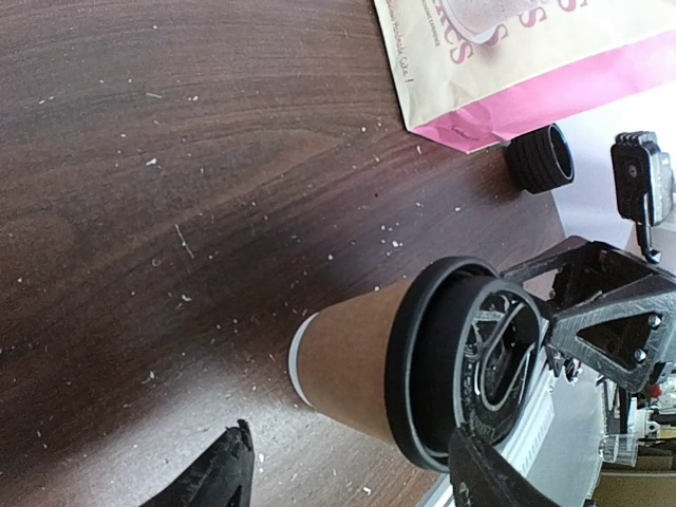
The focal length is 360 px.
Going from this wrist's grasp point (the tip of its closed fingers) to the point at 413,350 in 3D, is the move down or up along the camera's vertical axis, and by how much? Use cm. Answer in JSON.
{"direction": "up", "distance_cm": 2.5}

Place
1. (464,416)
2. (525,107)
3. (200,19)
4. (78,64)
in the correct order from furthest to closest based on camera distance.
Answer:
(525,107)
(200,19)
(78,64)
(464,416)

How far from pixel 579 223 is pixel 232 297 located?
0.662 meters

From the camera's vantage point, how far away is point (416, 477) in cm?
23.2

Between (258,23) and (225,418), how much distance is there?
0.831 ft

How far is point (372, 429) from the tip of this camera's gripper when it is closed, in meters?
0.033

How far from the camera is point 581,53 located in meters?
0.177

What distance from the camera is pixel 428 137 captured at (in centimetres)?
31.2

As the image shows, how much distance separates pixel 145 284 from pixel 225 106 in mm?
111

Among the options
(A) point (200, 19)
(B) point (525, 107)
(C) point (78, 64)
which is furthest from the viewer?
(B) point (525, 107)

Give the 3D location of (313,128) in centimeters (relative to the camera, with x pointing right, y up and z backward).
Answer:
(-2.3, 9.1, -22.5)

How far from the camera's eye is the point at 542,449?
0.382 metres

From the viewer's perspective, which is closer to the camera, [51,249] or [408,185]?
[51,249]

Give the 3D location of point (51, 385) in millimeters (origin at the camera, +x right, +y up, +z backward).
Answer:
(-125, -51, -107)

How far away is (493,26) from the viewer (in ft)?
0.724

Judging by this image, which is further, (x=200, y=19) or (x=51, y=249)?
(x=200, y=19)

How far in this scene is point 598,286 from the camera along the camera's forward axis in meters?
0.209

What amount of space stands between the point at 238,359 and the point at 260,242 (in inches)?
2.48

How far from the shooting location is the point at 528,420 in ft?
1.188

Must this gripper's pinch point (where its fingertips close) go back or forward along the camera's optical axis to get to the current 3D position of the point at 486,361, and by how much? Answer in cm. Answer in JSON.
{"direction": "forward", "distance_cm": 2.3}

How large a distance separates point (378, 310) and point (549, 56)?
218mm

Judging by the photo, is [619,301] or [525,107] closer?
[619,301]

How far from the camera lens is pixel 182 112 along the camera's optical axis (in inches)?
6.58

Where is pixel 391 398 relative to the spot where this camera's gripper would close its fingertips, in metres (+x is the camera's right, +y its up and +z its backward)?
(0.013, 0.009, -0.015)

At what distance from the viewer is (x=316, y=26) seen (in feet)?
0.810

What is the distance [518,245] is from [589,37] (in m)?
0.277

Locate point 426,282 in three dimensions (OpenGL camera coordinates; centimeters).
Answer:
(2.7, -0.6, -12.0)
